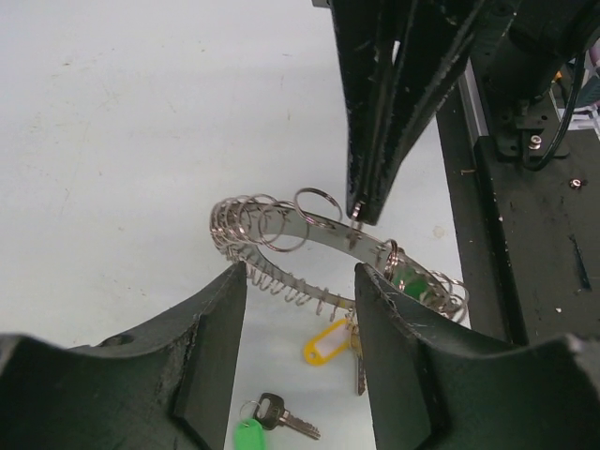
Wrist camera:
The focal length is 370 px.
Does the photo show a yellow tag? yes
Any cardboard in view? no
